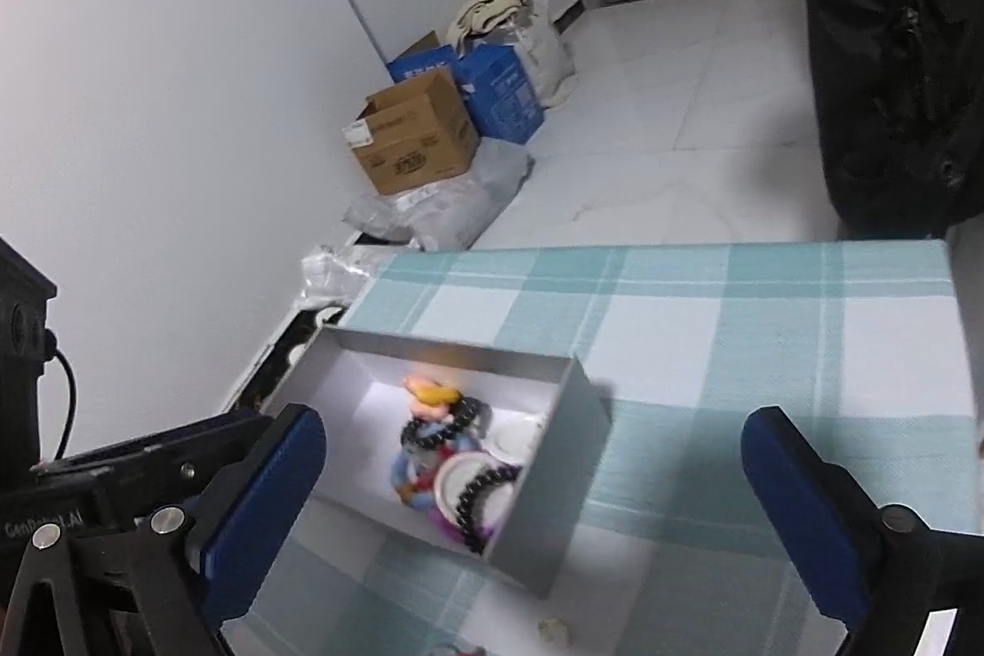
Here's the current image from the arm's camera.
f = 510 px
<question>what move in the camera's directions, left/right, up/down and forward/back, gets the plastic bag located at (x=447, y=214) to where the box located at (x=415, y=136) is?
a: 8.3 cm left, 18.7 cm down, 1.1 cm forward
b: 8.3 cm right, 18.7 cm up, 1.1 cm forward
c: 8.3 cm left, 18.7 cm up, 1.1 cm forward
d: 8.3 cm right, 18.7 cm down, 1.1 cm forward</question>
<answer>c</answer>
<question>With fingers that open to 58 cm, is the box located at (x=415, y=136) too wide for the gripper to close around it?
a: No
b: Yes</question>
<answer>a</answer>
